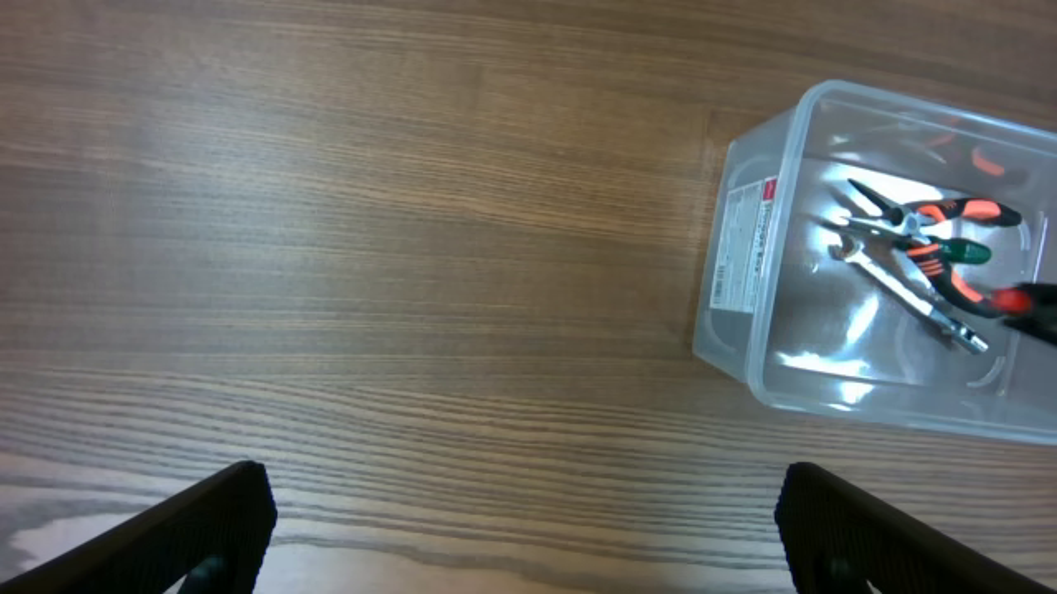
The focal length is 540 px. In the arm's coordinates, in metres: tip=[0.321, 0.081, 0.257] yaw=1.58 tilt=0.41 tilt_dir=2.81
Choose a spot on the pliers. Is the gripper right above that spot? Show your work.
Pliers: at (900, 221)
Where the gripper would land: (468, 321)
Offset right in the picture ≈ 0.333 m
Offset up in the picture ≈ 0.076 m
Picture right, in the arm's axes = (cos(yaw), sin(yaw)) = (cos(1.58), sin(1.58)) = (-0.009, 1.000)
Picture up, in the arm's axes = (-sin(yaw), cos(yaw)) = (-1.000, -0.009)
Move = offset right · picture right + offset up · picture up = 0.333 · (-0.009, 1.000) + 0.076 · (-1.000, -0.009) = (-0.079, 0.332) m
Goal = tip + move = (0.321, 0.081) + (-0.079, 0.332) = (0.242, 0.413) m
Distance to move = √((-0.079)² + 0.332²) = 0.341 m
Lined up (within 0.02 m)? 0.341 ≥ 0.02, so no
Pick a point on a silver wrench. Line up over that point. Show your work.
Silver wrench: at (849, 253)
Where the gripper would land: (468, 321)
Offset right in the picture ≈ 0.290 m
Offset up in the picture ≈ 0.051 m
Picture right, in the arm's axes = (cos(yaw), sin(yaw)) = (cos(1.58), sin(1.58)) = (-0.009, 1.000)
Picture up, in the arm's axes = (-sin(yaw), cos(yaw)) = (-1.000, -0.009)
Move = offset right · picture right + offset up · picture up = 0.290 · (-0.009, 1.000) + 0.051 · (-1.000, -0.009) = (-0.054, 0.290) m
Goal = tip + move = (0.321, 0.081) + (-0.054, 0.290) = (0.267, 0.371) m
Distance to move = √((-0.054)² + 0.290²) = 0.295 m
Lined up before moving (within 0.02 m)? 0.295 ≥ 0.02, so no
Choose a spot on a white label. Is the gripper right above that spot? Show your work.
White label: at (750, 198)
Where the gripper would land: (468, 321)
Offset right in the picture ≈ 0.177 m
Offset up in the picture ≈ 0.083 m
Picture right, in the arm's axes = (cos(yaw), sin(yaw)) = (cos(1.58), sin(1.58)) = (-0.009, 1.000)
Picture up, in the arm's axes = (-sin(yaw), cos(yaw)) = (-1.000, -0.009)
Move = offset right · picture right + offset up · picture up = 0.177 · (-0.009, 1.000) + 0.083 · (-1.000, -0.009) = (-0.085, 0.176) m
Goal = tip + move = (0.321, 0.081) + (-0.085, 0.176) = (0.236, 0.257) m
Distance to move = √((-0.085)² + 0.176²) = 0.195 m
Lined up (within 0.02 m)? 0.195 ≥ 0.02, so no
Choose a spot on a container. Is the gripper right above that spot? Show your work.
Container: at (805, 330)
Where the gripper would land: (468, 321)
Offset right in the picture ≈ 0.256 m
Offset up in the picture ≈ -0.008 m
Picture right, in the arm's axes = (cos(yaw), sin(yaw)) = (cos(1.58), sin(1.58)) = (-0.009, 1.000)
Picture up, in the arm's axes = (-sin(yaw), cos(yaw)) = (-1.000, -0.009)
Move = offset right · picture right + offset up · picture up = 0.256 · (-0.009, 1.000) + (-0.008) · (-1.000, -0.009) = (0.006, 0.256) m
Goal = tip + move = (0.321, 0.081) + (0.006, 0.256) = (0.327, 0.337) m
Distance to move = √(0.006² + 0.256²) = 0.256 m
Lined up (within 0.02 m)? 0.256 ≥ 0.02, so no
